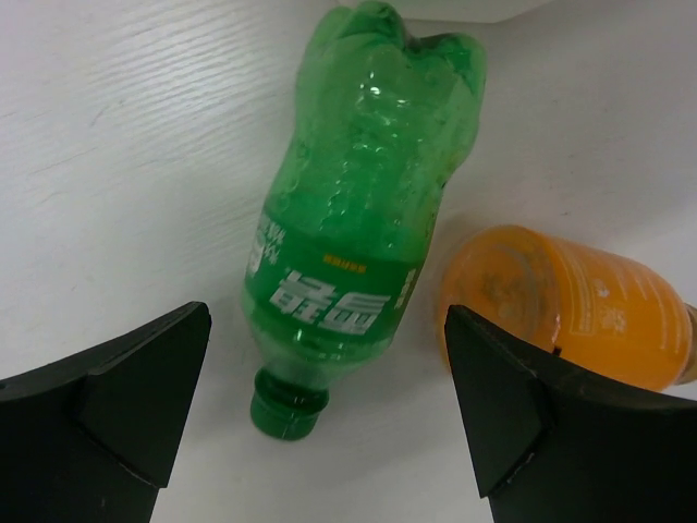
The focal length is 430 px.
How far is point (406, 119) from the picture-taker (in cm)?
12.2

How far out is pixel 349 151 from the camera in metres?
0.125

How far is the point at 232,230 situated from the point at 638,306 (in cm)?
15.5

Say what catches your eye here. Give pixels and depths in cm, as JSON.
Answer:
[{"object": "green bottle", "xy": [365, 207], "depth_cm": 12.6}, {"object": "orange bottle", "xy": [572, 305], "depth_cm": 13.0}]

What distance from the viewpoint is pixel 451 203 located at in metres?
0.190

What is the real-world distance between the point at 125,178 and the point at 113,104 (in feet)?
0.094

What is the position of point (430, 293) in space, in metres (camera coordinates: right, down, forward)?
(0.042, 0.013, 0.199)

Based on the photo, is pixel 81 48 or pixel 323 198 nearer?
pixel 323 198

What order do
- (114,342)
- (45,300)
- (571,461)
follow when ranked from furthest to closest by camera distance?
(45,300), (114,342), (571,461)

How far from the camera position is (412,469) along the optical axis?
0.730 feet

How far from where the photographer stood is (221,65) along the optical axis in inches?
6.55

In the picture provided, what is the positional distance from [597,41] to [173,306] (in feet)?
0.706

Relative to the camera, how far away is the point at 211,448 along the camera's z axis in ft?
0.678

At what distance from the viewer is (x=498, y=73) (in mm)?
179

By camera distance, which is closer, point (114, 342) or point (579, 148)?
point (114, 342)

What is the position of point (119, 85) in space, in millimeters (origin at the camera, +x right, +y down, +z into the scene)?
(-86, -70, 164)

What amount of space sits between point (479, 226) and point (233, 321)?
12.0cm

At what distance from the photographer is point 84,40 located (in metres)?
0.159
